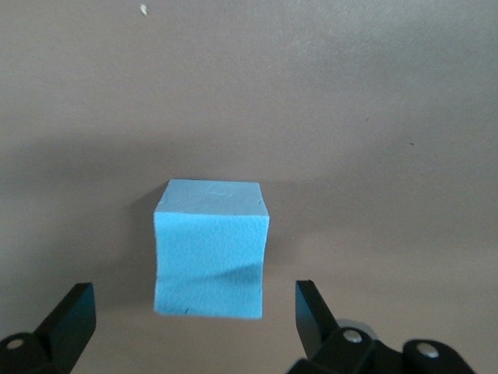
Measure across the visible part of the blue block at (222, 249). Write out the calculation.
Real size ~ 5.2 cm
Edges: (157, 246), (264, 251)
Size in pixels = sqrt((264 - 157)**2 + (251 - 246)**2) = 107 px
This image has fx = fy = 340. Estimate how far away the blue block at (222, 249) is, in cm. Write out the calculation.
Depth = focal length * real size / size in pixels = 340 * 5.2 / 107 = 16.5 cm
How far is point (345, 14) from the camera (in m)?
0.204
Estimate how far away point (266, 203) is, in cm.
23.1
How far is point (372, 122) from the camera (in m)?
0.219
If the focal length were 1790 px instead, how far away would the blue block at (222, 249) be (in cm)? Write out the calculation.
Depth = focal length * real size / size in pixels = 1790 * 5.2 / 107 = 87.0 cm
